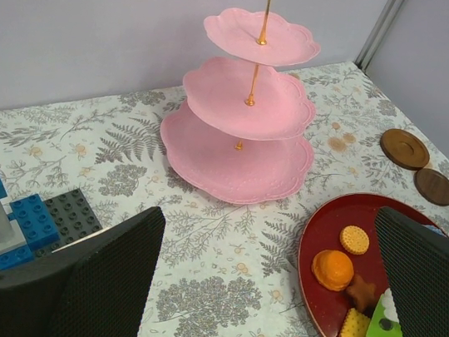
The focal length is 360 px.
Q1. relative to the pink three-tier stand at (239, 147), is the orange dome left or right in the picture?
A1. right

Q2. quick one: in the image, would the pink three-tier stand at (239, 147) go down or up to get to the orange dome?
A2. down

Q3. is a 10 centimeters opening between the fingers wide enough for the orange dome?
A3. yes

